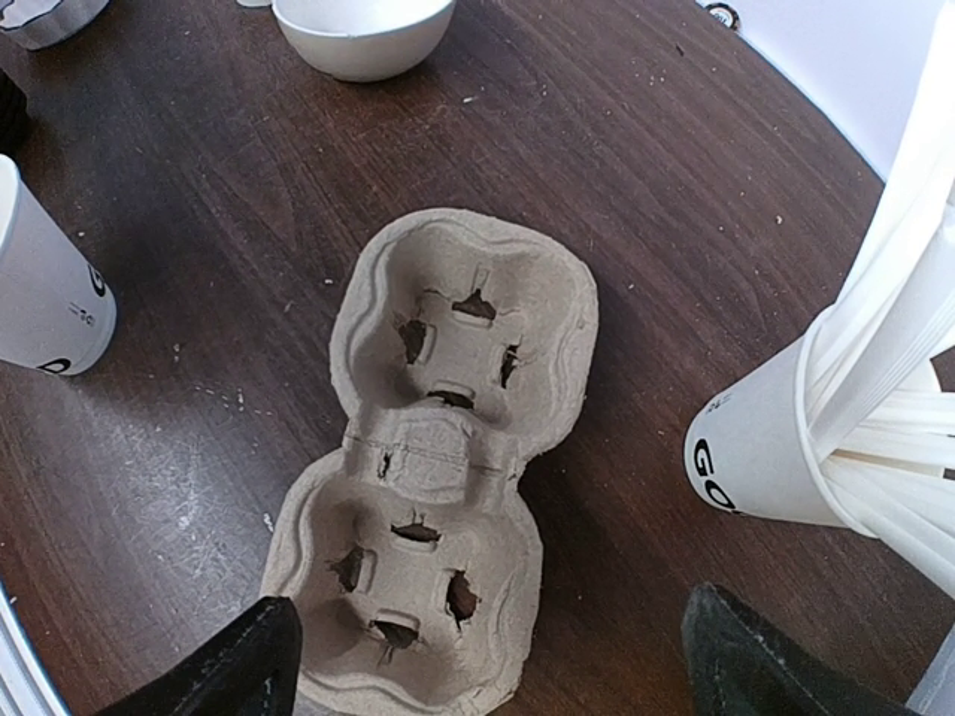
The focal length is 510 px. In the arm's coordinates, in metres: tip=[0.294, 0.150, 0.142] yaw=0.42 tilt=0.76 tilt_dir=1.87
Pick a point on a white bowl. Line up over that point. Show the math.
White bowl: pixel (360, 41)
Going straight down, the gripper lands at: (460, 572)
Gap right in the image ~ -0.060 m
Gap up in the image ~ 0.259 m
Image right, in the arm's axes = (cos(yaw), sin(yaw)) = (cos(0.42), sin(0.42)) = (0.913, 0.408)
Image up, in the arm's axes = (-sin(yaw), cos(yaw)) = (-0.408, 0.913)
Move = gap right * image right + gap up * image up = -0.060 * (0.913, 0.408) + 0.259 * (-0.408, 0.913) = (-0.160, 0.212) m
New position = tip + move = (0.294, 0.150) + (-0.160, 0.212) = (0.134, 0.362) m
Length of the move = sqrt((-0.160)**2 + 0.212**2) = 0.266 m
Lined up before moving (within 0.02 m)? 0.266 >= 0.02, so no
